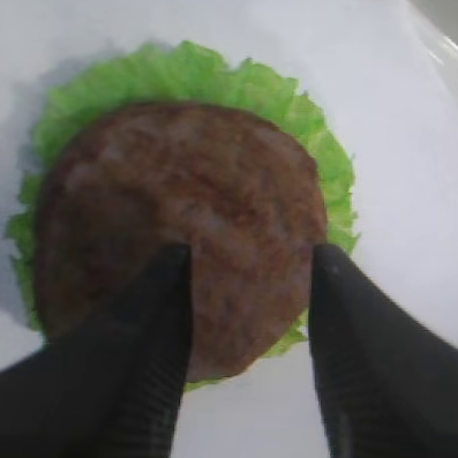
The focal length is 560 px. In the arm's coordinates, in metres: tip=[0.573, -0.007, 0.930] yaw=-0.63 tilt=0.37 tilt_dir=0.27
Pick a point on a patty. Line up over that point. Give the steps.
Patty: pixel (177, 217)
Where the gripper would land: (216, 240)
Gap right in the picture ~ -0.011 m
Gap up in the picture ~ 0.008 m
Picture right, in the arm's axes = (cos(yaw), sin(yaw)) = (cos(-0.63), sin(-0.63)) = (0.808, -0.589)
Picture up, in the arm's axes = (-sin(yaw), cos(yaw)) = (0.589, 0.808)
Move = gap right * picture right + gap up * picture up = -0.011 * (0.808, -0.589) + 0.008 * (0.589, 0.808) = (-0.004, 0.013) m
New position = tip + move = (0.573, -0.007) + (-0.004, 0.013) = (0.569, 0.006) m
Distance to move = sqrt((-0.004)**2 + 0.013**2) = 0.014 m
Lined up already (within 0.02 m)? 0.014 < 0.02, so yes
